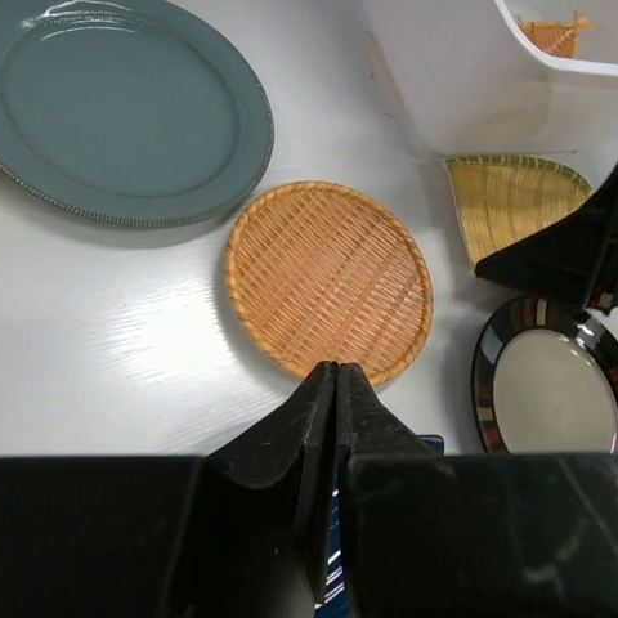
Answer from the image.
(1) What's the left-right separation from the fingertips to the teal plate at (122, 110)?
[1] 16.9 centimetres to the right
[2] 16.9 centimetres to the left
Solution: 2
(2) teleop check: sideways distance from claw to the orange round at (328, 277)?
Solution: 1.6 centimetres to the left
(3) What lateral correction lines the TCP up with the black-rimmed plate at (556, 385)?
[1] 19.7 centimetres to the left
[2] 19.7 centimetres to the right
Solution: 2
(4) Measured only along the gripper's pointing direction, how far away from the fingertips is the teal plate at (122, 110)?
[1] 15.6 centimetres
[2] 27.7 centimetres
[3] 8.8 centimetres
Solution: 2
